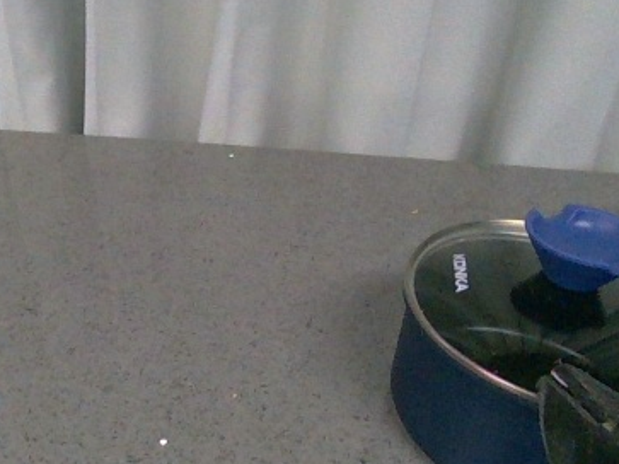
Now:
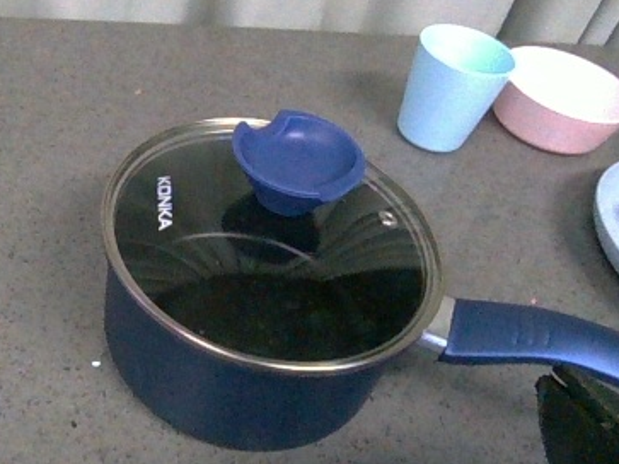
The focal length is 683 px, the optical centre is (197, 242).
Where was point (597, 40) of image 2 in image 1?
out of view
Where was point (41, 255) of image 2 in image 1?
[334, 328]
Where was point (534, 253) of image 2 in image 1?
out of view
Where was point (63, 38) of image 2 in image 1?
[349, 168]
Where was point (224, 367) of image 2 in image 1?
[515, 407]
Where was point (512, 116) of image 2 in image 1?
out of view
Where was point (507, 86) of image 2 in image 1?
out of view
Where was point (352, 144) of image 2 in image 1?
out of view
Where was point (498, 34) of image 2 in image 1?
out of view
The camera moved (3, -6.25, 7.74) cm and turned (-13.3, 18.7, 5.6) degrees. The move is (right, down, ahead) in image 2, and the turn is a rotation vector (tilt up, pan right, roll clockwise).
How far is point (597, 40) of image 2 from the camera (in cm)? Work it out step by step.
Match in image 1: out of view, so can't triangulate
Depth by eye ≈ 77.3 cm
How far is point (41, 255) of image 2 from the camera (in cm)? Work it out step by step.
Match in image 1: (334, 328)
Lens distortion: small
With the camera's turn undone = (334, 328) rotated by (13.3, -18.7, -5.6) degrees = (108, 165)
Parallax in y = 165 - 255 = -90 px
Pixels from centre = 165 - 242 = -77 px
Depth = (focal length × move down - pixels from centre × move ahead) / parallax = (683 × (-6.25) - (-77) × 7.74) / (-90) = (-4268.75 - (-595.98)) / (-90) = -3672.77 / (-90) = 40.8 cm
